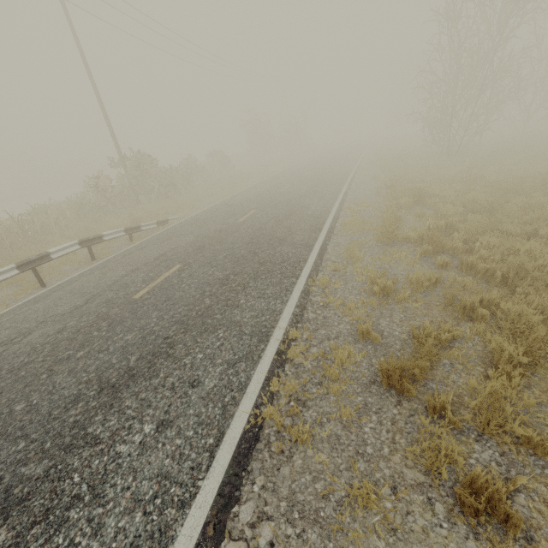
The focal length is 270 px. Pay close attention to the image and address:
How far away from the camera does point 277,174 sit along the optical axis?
80.3ft

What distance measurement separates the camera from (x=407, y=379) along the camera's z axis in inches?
130

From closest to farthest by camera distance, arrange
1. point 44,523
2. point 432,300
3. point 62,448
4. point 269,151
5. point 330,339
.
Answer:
point 44,523 < point 62,448 < point 330,339 < point 432,300 < point 269,151

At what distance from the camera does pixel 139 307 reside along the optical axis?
230 inches

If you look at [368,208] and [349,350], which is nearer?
[349,350]

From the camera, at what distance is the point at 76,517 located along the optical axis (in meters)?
2.55

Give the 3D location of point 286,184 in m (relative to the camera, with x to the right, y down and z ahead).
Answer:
(0.82, -5.88, 18.02)

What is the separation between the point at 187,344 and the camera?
15.1ft

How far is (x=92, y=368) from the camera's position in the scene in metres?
4.32

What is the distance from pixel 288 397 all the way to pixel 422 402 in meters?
1.64

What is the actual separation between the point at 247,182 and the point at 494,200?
1799 centimetres

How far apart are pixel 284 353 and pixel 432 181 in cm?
1242

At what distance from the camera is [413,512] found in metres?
2.43

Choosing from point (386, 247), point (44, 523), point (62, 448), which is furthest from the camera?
point (386, 247)

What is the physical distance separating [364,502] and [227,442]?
1.48 m

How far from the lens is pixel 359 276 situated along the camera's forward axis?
20.7ft

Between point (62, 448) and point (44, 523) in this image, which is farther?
point (62, 448)

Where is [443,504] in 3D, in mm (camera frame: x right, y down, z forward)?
(1519, 2063, 2449)

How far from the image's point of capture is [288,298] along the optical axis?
560cm

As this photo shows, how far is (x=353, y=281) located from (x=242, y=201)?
10294 mm

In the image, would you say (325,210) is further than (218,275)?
Yes

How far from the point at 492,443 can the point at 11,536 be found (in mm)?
4690

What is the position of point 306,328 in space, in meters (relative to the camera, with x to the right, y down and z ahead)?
(0.56, 0.94, 4.76)
